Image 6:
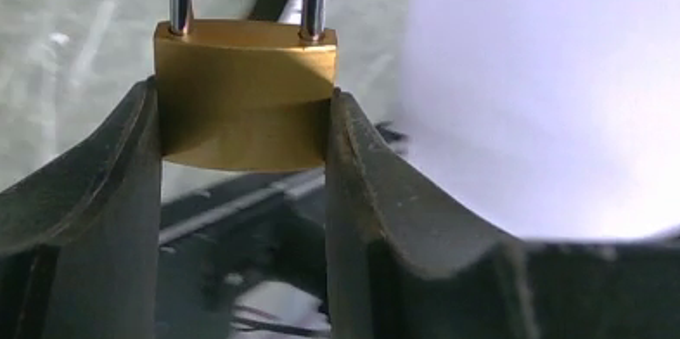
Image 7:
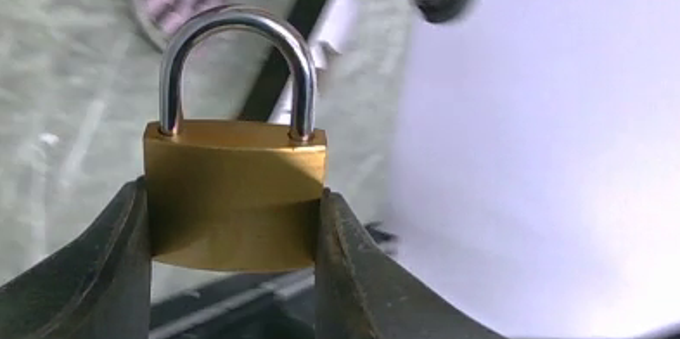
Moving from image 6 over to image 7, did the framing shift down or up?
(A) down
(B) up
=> B
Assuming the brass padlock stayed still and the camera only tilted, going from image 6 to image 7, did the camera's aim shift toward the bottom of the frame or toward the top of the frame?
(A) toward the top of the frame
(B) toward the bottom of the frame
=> A
